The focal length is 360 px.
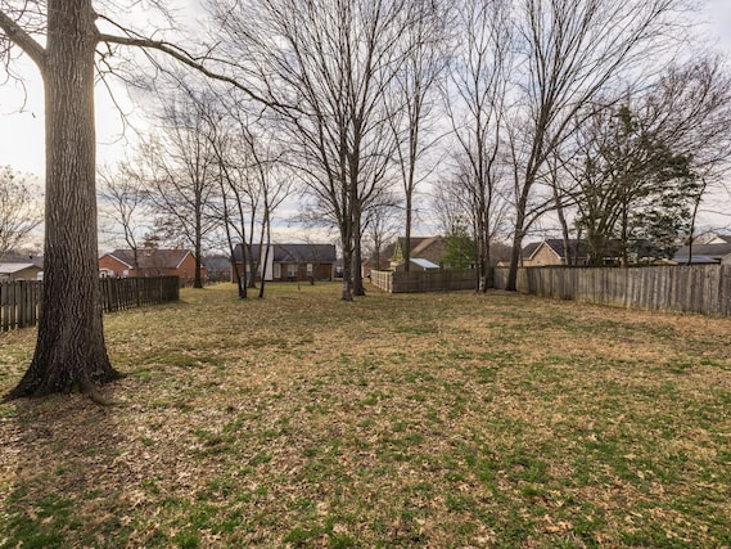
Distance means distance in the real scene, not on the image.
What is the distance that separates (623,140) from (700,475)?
19.7 meters

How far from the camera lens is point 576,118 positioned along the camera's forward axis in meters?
18.4

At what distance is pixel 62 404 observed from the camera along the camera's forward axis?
4.04 meters

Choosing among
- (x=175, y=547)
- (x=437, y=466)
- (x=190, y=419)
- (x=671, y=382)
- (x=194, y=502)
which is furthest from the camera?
(x=671, y=382)

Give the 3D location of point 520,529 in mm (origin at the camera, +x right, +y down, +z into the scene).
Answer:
(984, 1616, 2276)

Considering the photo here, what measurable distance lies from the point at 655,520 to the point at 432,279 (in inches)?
905

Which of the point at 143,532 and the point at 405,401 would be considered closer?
the point at 143,532

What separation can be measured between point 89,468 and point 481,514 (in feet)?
10.2

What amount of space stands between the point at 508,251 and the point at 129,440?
64.1 metres

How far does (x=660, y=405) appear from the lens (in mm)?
4258

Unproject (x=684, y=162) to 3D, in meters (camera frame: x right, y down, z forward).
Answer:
(13.92, -4.88, 15.80)

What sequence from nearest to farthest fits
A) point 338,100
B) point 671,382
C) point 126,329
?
point 671,382 → point 126,329 → point 338,100

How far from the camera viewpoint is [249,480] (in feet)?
9.20

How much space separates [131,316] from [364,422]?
36.0 ft

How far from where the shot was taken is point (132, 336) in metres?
8.32

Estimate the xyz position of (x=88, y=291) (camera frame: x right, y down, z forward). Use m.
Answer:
(-3.53, 0.22, 4.48)

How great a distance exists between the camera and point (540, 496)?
2.59 metres

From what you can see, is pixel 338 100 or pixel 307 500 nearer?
pixel 307 500

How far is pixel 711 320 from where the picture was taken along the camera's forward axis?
1003 cm

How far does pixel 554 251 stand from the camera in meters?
41.9

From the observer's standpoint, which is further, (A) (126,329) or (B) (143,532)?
(A) (126,329)

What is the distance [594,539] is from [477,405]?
2.10 m

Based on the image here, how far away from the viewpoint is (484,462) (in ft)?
10.0
